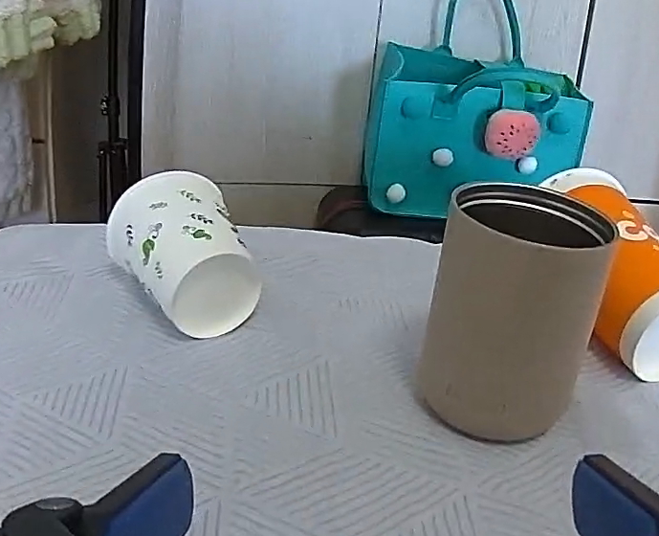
(1) Measure how far pixel (363, 305) and pixel (383, 272) are from each other. Give it in millimeters. Roughly is fine. Number only.
Solution: 50
(2) depth of pixel (383, 272)
Give it in millimeters. Roughly is fine. Number only.
Solution: 466
(3) What's the range from the camera to pixel (215, 320)? Give it in millimeters. Roughly is fine. Number only.
Solution: 376
(4) Ranking pixel (137, 376) and pixel (592, 141) by distance from the camera, which comes out farther?
Solution: pixel (592, 141)
(5) Depth estimate for pixel (537, 442), please. Give it in millimeters. Roughly is fine. Number only.
Solution: 321
(6) So how far away from us is pixel (363, 305) in this picture? Give it in millimeters. Roughly is fine. Number only.
Solution: 423
